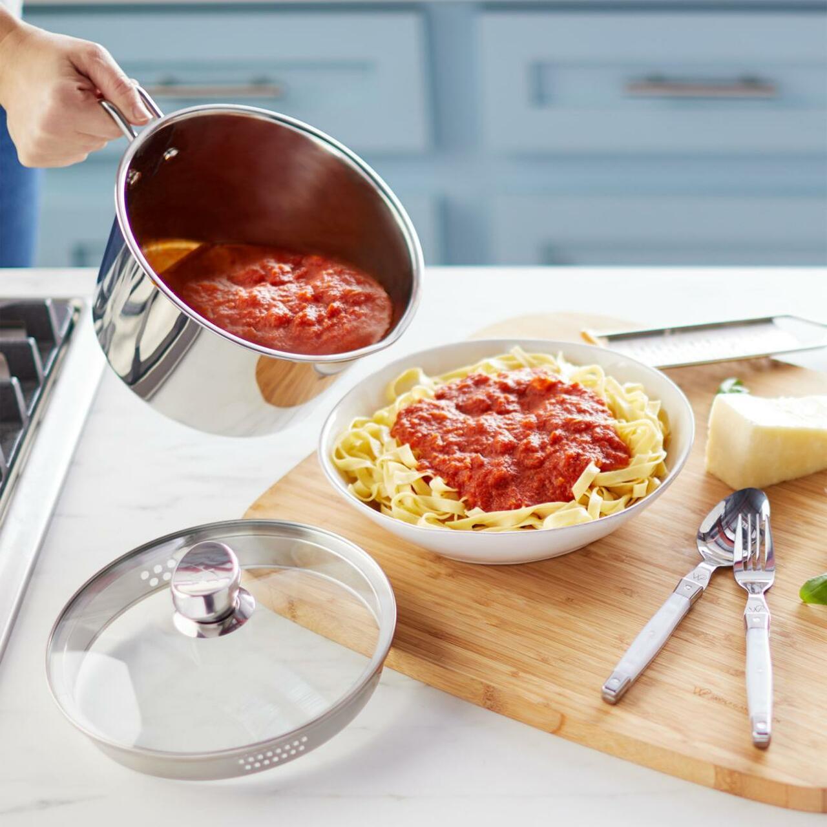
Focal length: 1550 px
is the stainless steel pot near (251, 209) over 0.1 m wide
Yes
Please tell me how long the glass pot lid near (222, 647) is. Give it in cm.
17.9 cm
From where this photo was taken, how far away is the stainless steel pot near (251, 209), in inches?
37.8 in
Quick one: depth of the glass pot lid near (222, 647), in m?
0.786 m
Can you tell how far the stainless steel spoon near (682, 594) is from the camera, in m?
0.871 m
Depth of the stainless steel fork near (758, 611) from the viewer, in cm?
85.4 cm
